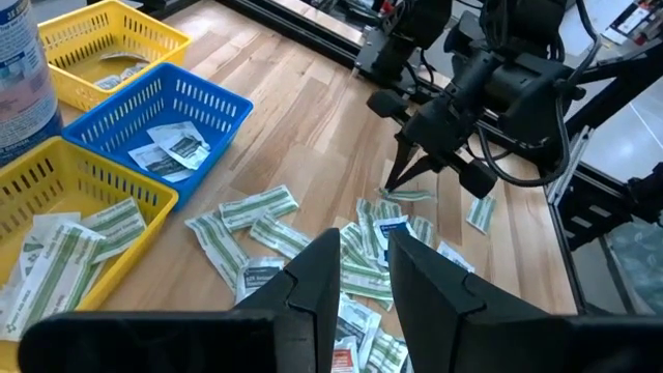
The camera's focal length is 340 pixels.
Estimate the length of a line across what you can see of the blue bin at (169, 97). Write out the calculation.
Real size ≈ 11.6 cm
Edges: (116, 93), (218, 159)
Size in pixels = √((218 − 116)² + (159 − 93)²) = 121 px
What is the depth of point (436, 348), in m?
0.07
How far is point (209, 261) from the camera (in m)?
0.31
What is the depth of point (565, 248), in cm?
52.9
